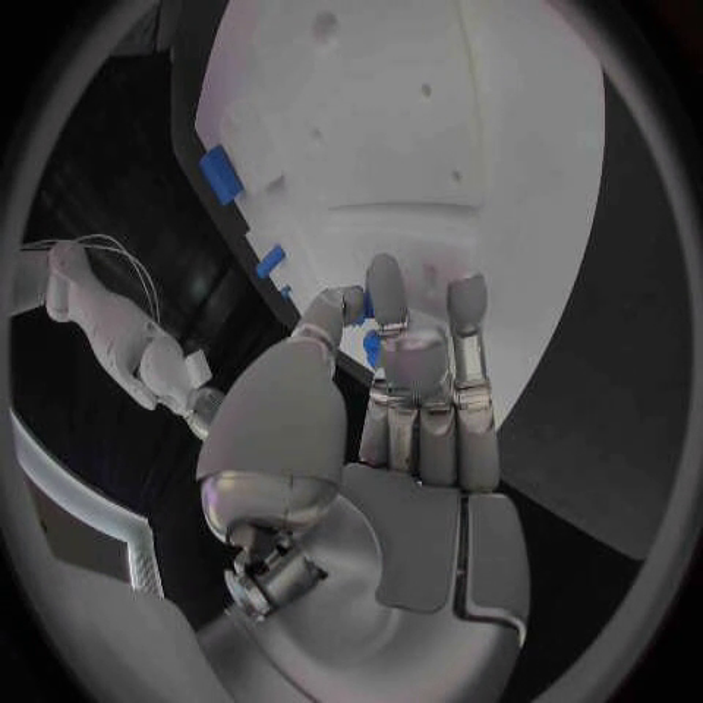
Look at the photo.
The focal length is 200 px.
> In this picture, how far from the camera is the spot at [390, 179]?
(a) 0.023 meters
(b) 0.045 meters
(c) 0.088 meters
(c)
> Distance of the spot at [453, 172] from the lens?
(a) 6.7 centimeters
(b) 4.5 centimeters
(a)
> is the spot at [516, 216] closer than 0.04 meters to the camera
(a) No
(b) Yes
(a)
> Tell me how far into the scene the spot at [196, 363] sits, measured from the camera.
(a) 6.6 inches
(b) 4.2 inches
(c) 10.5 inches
(c)
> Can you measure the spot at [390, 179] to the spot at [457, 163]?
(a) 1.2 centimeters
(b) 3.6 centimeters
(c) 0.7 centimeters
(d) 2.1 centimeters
(b)
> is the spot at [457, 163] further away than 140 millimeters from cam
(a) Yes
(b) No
(b)
